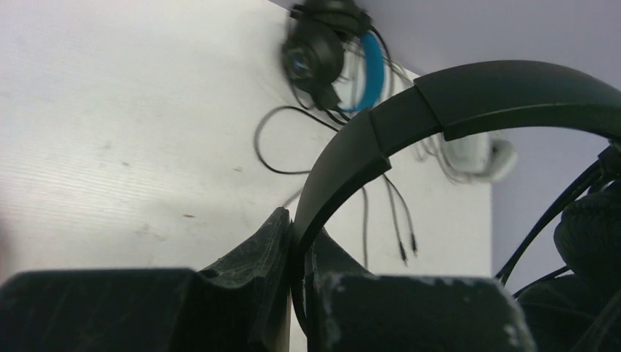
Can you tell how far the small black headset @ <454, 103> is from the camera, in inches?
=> 2.8 in
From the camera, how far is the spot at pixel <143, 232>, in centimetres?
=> 38.0 cm
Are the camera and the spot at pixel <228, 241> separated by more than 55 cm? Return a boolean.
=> False
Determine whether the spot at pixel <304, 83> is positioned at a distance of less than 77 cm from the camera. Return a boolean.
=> True
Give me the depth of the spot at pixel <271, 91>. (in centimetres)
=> 49.0 cm
